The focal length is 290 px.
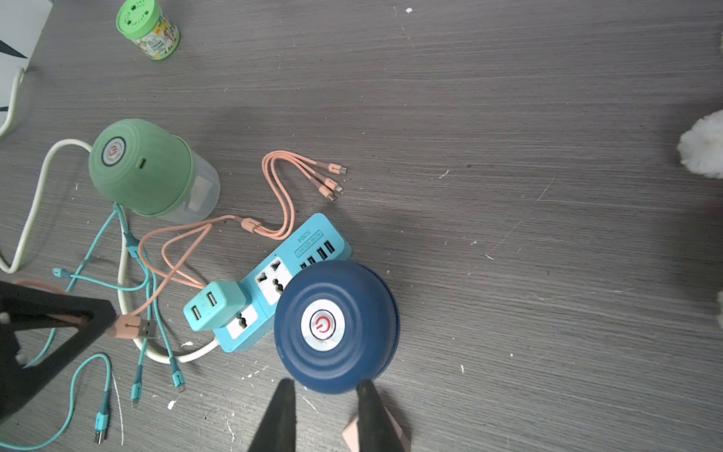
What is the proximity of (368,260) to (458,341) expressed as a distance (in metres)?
0.109

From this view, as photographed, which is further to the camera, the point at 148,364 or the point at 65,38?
the point at 65,38

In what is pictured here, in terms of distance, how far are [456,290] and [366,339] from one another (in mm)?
137

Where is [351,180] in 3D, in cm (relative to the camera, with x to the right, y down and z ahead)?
(-1.3, -4.8, 33.0)

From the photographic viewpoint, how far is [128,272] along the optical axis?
36.0 cm

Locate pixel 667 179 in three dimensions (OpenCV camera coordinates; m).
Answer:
(0.261, -0.037, 0.272)

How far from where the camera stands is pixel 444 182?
0.310 metres

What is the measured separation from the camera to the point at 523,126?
1.010 feet

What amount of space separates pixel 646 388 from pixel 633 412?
20mm

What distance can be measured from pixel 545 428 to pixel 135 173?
1.329 feet

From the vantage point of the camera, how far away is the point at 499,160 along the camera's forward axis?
0.304 meters

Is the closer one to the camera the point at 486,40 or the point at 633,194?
the point at 633,194

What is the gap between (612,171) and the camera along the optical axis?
0.925 ft

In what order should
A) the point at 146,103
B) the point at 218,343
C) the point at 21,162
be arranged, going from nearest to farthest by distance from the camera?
1. the point at 218,343
2. the point at 146,103
3. the point at 21,162

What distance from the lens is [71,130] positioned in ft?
1.465

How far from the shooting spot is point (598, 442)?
0.238 meters

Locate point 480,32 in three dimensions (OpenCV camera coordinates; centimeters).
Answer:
(13.3, -20.6, 34.4)

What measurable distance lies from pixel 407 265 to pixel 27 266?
0.554 metres

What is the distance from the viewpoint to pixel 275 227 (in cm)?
33.4

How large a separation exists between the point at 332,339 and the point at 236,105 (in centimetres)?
34.0

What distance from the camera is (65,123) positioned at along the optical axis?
1.489ft

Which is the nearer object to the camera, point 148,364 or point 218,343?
point 218,343

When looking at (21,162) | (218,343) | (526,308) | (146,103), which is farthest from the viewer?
(21,162)
